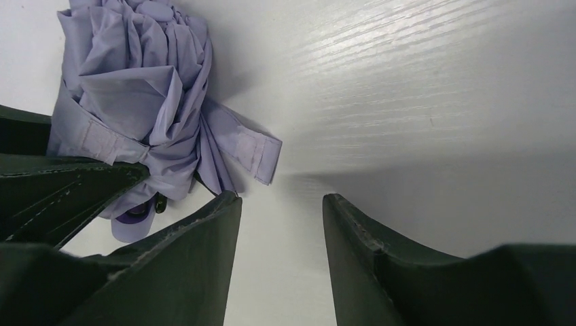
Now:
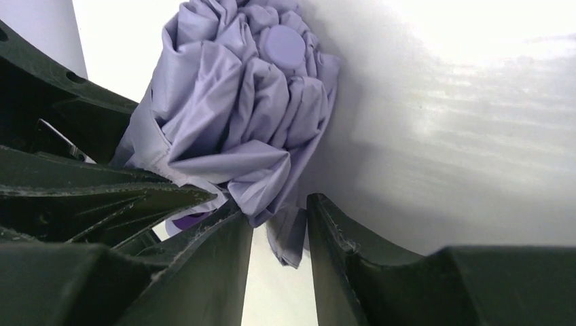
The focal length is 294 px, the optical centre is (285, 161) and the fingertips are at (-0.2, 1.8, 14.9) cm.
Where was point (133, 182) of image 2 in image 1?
[64, 164]
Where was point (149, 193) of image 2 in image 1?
[82, 177]
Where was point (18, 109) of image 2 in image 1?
out of view
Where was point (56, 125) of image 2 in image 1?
out of view
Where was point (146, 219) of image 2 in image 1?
[87, 211]
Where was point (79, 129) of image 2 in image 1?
[3, 148]
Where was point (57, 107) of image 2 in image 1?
out of view
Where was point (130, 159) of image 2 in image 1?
[59, 152]
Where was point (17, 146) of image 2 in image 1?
out of view
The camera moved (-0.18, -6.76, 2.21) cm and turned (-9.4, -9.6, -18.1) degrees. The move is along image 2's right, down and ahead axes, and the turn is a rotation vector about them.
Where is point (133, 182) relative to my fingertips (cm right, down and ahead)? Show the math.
Match in image 1: (64, 164)
Lens distortion: small
Corrected for the turn = (64, 164) rotated by (9.4, 9.6, 18.1) degrees = (144, 61)
Disparity in y = 61 − 182 = -121 px
Pixels from centre = 61 − 161 = -100 px
Depth = (focal length × move down − pixels from centre × move ahead) / disparity = (294 × (-6.76) − (-100) × 2.21) / (-121) = (-1987.44 − (-221)) / (-121) = -1766.44 / (-121) = 14.6 cm
Right of the camera = (x − centre x) × depth / focal length = (133 − 285) × 14.6 / 294 = -7.5 cm
Down from the camera = (y − centre y) × depth / focal length = (182 − 161) × 14.6 / 294 = 1.0 cm
Offset = (right, down, depth) − fingertips = (-7.5, 1.0, 14.6) − (-0.2, 1.8, 14.9) = (-7.3, -0.8, -0.3) cm
Would the fingertips close on that exact spot? no
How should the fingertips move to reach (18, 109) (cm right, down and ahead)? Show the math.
Match in image 1: out of view, so can't triangulate
Depth by eye ≈ 14.6 cm
Right of the camera ≈ -13.5 cm
Down from the camera ≈ -2.7 cm
Offset = (right, down, depth) − fingertips = (-13.5, -2.7, 14.6) − (-0.2, 1.8, 14.9) = (-13.3, -4.5, -0.3) cm
Would the fingertips close on that exact spot? no
